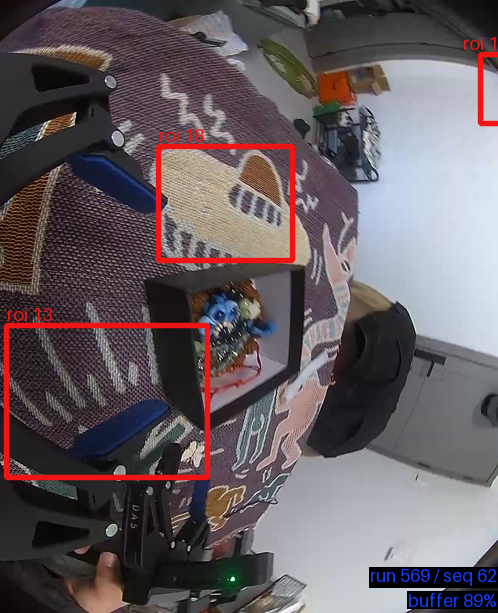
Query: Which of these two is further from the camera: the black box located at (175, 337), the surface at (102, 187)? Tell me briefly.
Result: The farther one is the black box located at (175, 337).
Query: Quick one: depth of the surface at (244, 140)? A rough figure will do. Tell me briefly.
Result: Approximately 19 centimetres.
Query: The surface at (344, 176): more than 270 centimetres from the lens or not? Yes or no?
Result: no
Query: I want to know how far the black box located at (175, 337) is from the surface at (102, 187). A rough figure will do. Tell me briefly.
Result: Looks like 10 centimetres.
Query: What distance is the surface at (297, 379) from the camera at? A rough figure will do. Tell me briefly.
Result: That's 34 centimetres.
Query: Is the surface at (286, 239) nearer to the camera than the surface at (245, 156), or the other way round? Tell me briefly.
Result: That would be the surface at (245, 156).
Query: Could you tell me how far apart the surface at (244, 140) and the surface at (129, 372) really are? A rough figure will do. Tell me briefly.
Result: 23 centimetres
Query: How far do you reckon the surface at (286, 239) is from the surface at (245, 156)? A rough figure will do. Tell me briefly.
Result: Roughly 11 centimetres in a straight line.
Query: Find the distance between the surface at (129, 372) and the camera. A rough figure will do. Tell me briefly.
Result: 17 centimetres or so.
